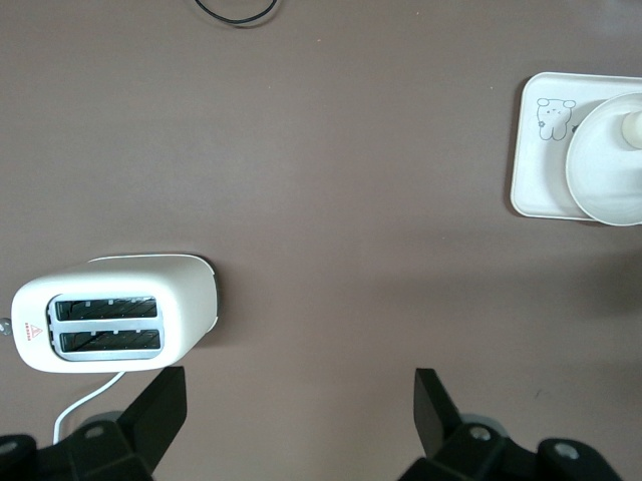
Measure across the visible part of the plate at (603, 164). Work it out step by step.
Physical span ~ 18.7 cm
Opposite edges: (603, 102), (603, 222)
Span in the image = 222 - 102 = 120 px
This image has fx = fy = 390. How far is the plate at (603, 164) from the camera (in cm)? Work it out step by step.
Depth = focal length * physical span / span in the image = 390 * 18.7 / 120 = 60.8 cm
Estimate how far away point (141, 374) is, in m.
0.657
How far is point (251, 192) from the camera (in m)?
0.620
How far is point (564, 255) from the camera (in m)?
0.628
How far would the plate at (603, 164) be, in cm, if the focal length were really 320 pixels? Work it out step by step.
Depth = focal length * physical span / span in the image = 320 * 18.7 / 120 = 49.9 cm
